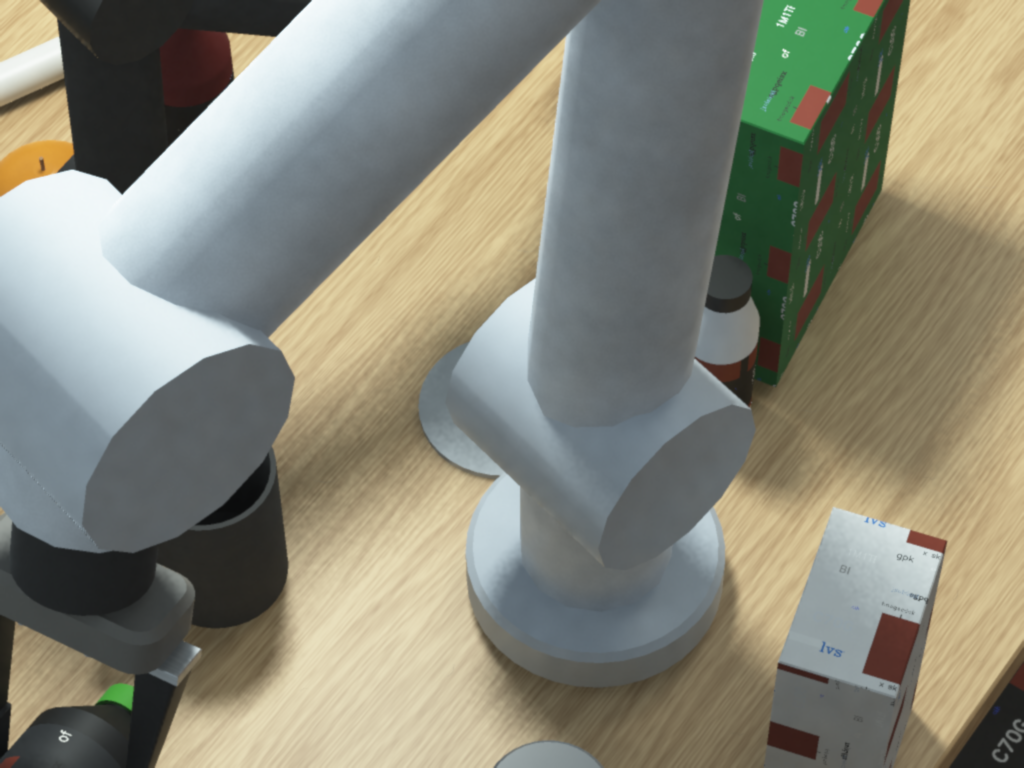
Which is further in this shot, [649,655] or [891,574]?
[649,655]

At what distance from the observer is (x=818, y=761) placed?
5.172ft

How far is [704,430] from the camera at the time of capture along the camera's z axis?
1.56 meters

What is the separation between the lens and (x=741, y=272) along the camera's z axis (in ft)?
5.57

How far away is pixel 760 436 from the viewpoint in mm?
1794

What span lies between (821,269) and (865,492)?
13.4cm

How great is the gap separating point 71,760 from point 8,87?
0.60 meters

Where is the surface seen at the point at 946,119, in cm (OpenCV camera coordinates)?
(26.8, -16.3, 192.7)

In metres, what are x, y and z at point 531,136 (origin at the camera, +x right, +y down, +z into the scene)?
(0.012, -0.152, 1.920)

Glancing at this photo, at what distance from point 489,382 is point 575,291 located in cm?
11.7

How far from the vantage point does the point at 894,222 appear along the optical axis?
1882 mm

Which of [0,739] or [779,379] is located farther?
[779,379]

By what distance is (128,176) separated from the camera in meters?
1.63

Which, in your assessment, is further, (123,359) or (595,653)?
(595,653)

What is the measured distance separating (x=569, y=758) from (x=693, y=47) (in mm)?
388

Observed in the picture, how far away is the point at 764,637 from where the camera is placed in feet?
5.64

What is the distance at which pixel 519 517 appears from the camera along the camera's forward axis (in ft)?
5.65
